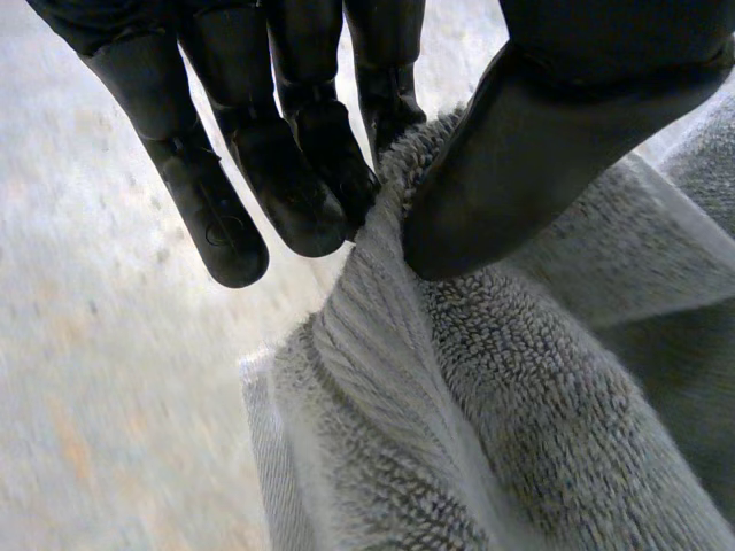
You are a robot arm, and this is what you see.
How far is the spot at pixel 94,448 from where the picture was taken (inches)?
Around 19.8 in.
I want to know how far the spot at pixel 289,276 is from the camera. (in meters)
It's 0.613 m away.
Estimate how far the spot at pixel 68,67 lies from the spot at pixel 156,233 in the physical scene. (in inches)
About 14.6 in.
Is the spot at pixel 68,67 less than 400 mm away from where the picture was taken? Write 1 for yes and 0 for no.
0
